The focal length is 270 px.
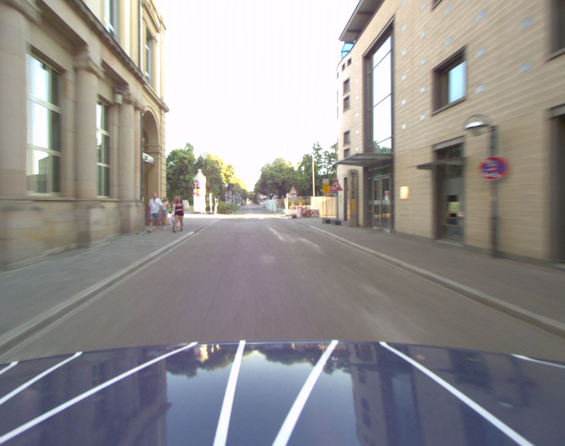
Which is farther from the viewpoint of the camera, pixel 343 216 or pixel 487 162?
pixel 343 216

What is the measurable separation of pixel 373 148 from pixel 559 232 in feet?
30.7

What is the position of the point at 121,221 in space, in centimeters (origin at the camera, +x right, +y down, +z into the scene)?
(-664, -4, 1028)

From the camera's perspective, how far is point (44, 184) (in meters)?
6.57

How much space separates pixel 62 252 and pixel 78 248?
59cm

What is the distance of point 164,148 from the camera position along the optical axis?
1530 cm

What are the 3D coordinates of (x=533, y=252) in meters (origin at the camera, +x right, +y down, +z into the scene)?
(5.42, 0.61, 7.02)

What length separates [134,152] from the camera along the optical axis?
36.1 feet

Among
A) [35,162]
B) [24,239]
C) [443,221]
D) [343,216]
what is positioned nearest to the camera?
[24,239]

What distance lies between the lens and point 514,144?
7225 mm

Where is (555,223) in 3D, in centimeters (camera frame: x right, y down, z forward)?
(552, -3, 657)

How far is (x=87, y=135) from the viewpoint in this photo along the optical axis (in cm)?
745

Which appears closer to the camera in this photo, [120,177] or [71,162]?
[71,162]

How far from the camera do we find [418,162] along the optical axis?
10.8 meters

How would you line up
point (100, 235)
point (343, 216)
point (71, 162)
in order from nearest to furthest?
point (71, 162), point (100, 235), point (343, 216)

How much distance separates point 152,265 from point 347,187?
1301 centimetres

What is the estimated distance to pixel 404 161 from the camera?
38.5ft

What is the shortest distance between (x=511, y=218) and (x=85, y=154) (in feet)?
38.1

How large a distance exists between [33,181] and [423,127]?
1253 centimetres

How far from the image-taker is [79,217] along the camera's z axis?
7465 millimetres

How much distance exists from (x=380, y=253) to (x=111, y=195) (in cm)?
1016

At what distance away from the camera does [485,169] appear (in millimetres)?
7708

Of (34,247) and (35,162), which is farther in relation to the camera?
(35,162)
